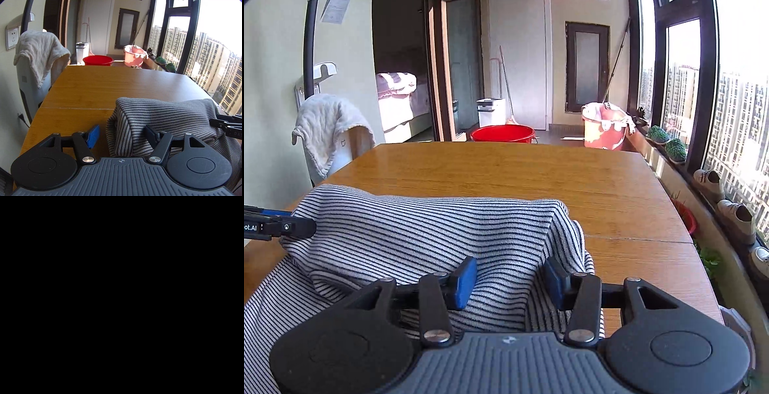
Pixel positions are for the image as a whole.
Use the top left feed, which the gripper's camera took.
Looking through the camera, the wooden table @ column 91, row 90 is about two hundred ninety-five millimetres away.
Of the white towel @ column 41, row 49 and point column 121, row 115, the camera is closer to point column 121, row 115.
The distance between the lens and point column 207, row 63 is nine hundred fifty millimetres.
